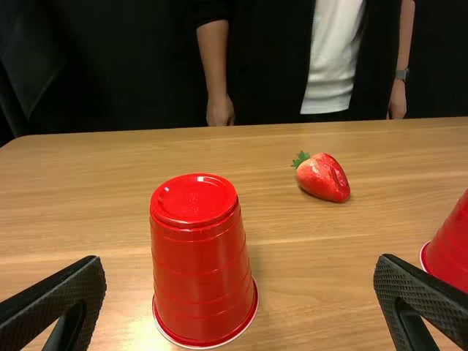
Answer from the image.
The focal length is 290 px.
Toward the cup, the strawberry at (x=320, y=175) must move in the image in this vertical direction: down.
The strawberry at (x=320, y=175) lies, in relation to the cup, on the right side of it in the image.
